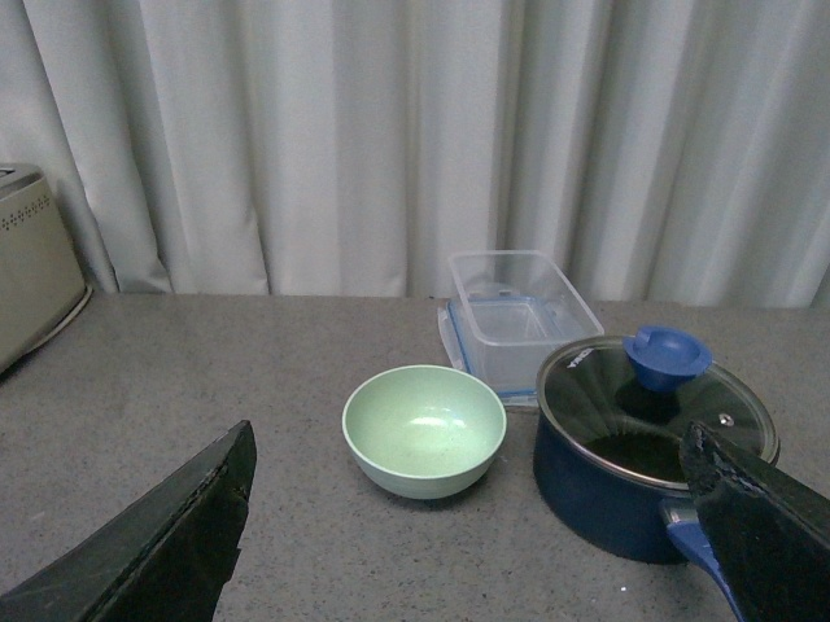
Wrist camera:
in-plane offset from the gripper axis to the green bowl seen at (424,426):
0.1cm to the left and 25.6cm down
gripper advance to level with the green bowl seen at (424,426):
28.6cm
